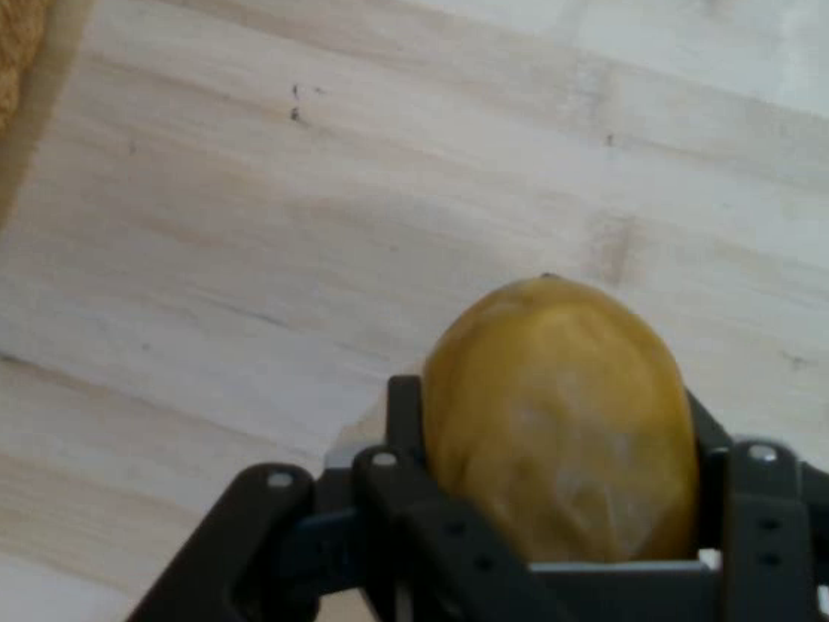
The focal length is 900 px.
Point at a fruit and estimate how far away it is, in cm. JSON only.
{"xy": [561, 420], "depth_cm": 14.1}
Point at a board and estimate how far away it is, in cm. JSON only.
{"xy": [381, 192], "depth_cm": 26.2}
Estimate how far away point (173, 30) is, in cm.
27.8
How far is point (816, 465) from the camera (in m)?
0.238
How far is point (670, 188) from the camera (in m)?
0.263
